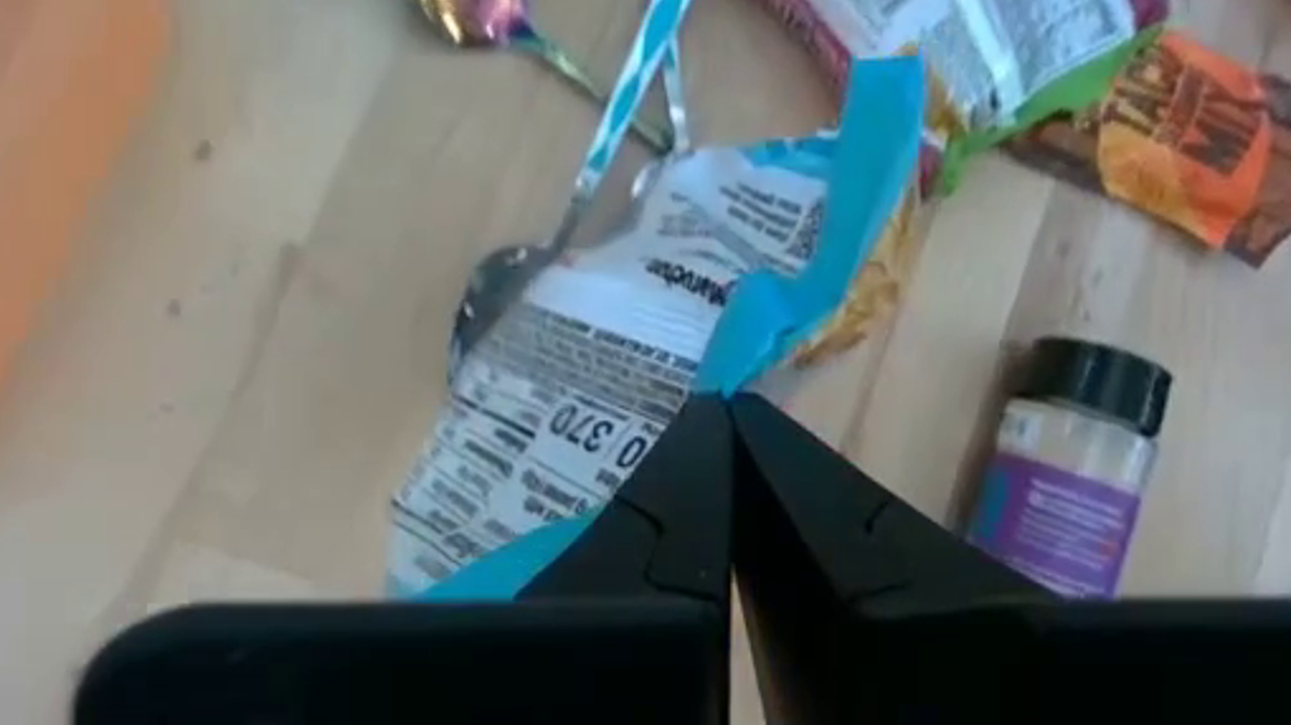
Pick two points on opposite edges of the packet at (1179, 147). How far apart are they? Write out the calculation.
Actual span ≈ 6.1 cm
Edges: (1149, 213), (1221, 56)
Apparent span = √((1221 − 1149)² + (213 − 56)²) = 173 px
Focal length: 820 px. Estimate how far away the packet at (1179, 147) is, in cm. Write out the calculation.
Distance = focal length × actual span ÷ apparent span = 820 × 6.1 ÷ 173 = 28.9 cm
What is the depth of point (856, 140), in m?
0.091
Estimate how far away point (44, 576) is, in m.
0.228
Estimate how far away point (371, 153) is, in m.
0.253
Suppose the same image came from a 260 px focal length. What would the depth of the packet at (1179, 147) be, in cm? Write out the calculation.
Distance = focal length × actual span ÷ apparent span = 260 × 6.1 ÷ 173 = 9.2 cm
